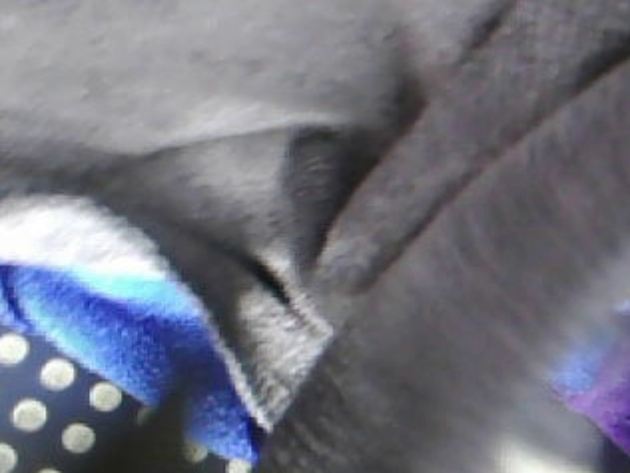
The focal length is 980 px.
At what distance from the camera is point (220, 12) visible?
0.388 ft

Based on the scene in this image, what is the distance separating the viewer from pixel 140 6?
4.68 inches

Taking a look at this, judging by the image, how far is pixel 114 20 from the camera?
12.0cm

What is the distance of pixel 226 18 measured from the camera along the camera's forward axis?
0.389 ft

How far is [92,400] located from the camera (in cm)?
20.6

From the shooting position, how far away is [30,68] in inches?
5.04

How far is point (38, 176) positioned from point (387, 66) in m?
0.05

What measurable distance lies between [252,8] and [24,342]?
11.2 centimetres

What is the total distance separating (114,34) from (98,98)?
11 mm

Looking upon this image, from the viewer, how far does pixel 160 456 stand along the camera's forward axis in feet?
0.30

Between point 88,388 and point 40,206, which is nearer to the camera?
point 40,206

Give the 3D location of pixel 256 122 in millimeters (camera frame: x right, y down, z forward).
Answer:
(-8, -15, 132)

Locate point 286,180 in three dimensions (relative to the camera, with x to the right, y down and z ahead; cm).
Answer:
(-0.4, -0.8, 13.7)

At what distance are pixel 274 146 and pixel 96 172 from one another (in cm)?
2.5

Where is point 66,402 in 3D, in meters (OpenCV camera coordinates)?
(-0.048, 0.032, 0.205)

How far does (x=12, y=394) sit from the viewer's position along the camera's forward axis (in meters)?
0.20

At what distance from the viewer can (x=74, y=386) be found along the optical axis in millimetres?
206

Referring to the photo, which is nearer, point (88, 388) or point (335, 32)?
point (335, 32)

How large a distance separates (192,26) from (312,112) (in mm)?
19
